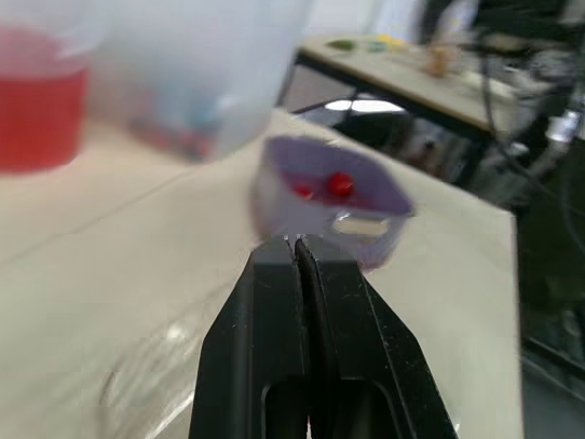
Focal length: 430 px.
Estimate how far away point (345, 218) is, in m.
0.377
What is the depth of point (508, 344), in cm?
41.0
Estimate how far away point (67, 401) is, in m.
0.242
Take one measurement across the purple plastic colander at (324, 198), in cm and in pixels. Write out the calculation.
Real size ≈ 15.6 cm
Edges: (256, 176), (403, 224)
Size in the image = √((403 − 256)² + (224 − 176)²) = 155 px
